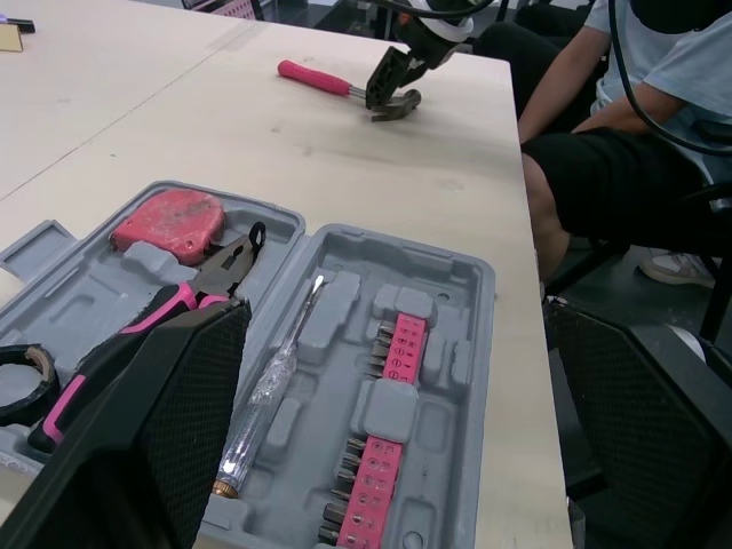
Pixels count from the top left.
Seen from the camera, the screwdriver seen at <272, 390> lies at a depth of 21.5 centimeters.
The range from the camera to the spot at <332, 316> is 25.0 centimeters.
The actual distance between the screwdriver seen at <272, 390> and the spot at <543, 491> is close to 13.5 centimeters.
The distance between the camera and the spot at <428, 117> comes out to 49.9 centimeters.
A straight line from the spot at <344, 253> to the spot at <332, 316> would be 6.4 centimeters long.
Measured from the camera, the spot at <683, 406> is 6.0 centimeters away.
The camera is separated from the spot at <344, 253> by 30.3 centimeters.
